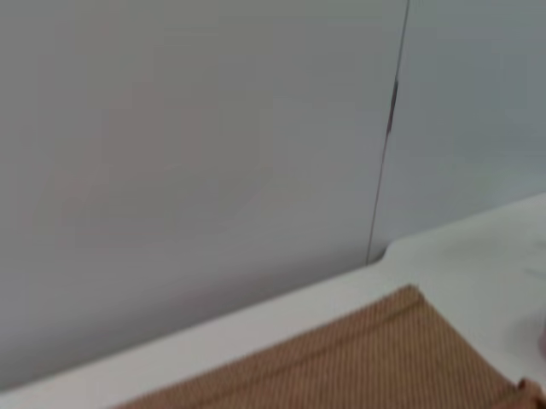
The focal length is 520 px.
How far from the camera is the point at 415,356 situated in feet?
1.02

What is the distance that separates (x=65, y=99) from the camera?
26.4cm

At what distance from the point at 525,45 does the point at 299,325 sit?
0.38m

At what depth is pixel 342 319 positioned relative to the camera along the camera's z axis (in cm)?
34.1

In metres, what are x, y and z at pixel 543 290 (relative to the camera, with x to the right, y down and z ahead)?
(0.227, 0.070, 0.432)

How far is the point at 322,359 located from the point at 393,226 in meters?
0.22

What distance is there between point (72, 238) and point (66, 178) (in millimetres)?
36

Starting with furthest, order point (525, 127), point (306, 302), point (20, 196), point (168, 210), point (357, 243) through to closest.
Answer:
point (525, 127) → point (357, 243) → point (306, 302) → point (168, 210) → point (20, 196)

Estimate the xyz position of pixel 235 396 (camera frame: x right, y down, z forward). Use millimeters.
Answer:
(-16, 100, 274)

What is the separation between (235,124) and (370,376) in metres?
0.17

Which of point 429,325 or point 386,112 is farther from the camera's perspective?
point 386,112

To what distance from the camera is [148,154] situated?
304 millimetres

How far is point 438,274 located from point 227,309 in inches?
7.26

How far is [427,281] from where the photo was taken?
0.43 m

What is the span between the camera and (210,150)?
1.081 feet

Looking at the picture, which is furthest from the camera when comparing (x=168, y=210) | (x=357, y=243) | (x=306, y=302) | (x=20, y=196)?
(x=357, y=243)

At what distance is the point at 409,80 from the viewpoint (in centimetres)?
43.2

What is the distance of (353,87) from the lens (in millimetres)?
392

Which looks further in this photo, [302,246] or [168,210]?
[302,246]

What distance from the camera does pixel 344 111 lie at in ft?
1.30

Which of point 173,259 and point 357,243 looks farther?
point 357,243

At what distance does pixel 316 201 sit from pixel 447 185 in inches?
7.41

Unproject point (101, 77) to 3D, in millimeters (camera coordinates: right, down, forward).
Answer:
(-86, -67, 271)
